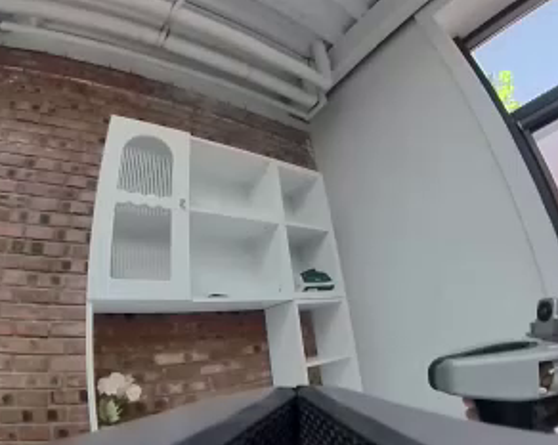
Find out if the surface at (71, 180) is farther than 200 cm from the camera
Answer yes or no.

no

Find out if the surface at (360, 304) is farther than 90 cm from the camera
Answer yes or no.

yes

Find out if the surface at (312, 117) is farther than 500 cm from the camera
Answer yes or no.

no

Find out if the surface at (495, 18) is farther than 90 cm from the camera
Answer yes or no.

yes

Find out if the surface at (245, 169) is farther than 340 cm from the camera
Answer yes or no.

no

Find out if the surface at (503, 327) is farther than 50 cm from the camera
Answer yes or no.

yes

